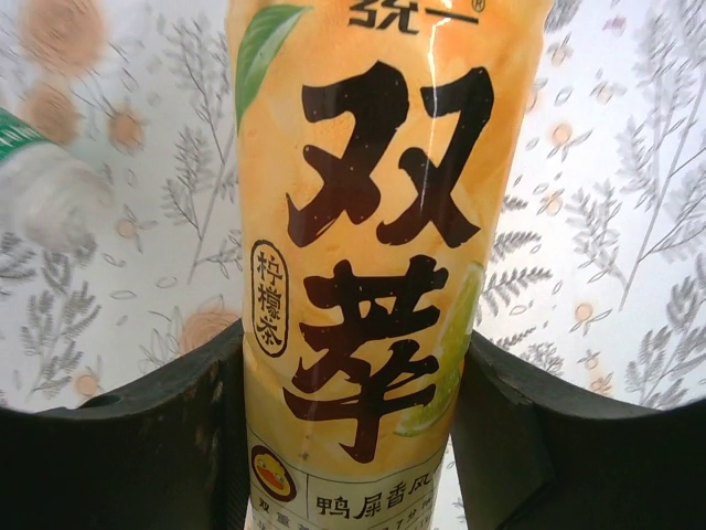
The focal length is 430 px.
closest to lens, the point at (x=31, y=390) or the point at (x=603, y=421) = point at (x=603, y=421)
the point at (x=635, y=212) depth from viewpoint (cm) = 21
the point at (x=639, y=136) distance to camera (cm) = 21
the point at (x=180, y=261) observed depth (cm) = 22
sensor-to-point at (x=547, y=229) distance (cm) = 21
